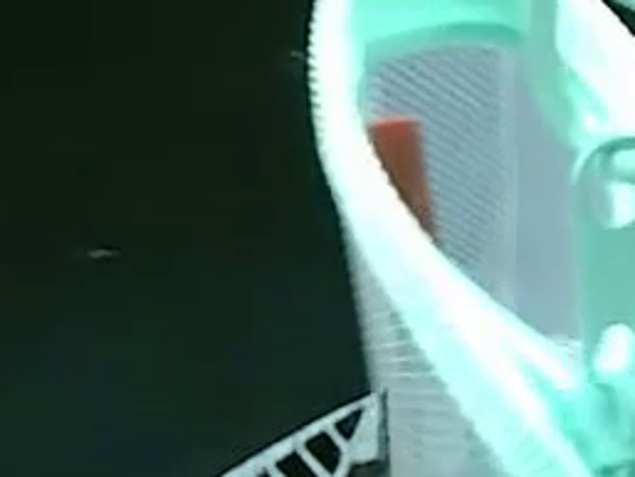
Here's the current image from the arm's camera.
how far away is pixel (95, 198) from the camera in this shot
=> 445 millimeters
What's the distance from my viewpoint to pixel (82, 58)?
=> 502 millimeters
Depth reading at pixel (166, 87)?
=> 486 millimeters
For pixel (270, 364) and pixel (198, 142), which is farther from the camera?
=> Pixel (198, 142)
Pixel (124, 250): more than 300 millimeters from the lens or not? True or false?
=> True
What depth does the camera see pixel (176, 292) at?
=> 409 millimeters
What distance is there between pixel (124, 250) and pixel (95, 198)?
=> 31 millimeters
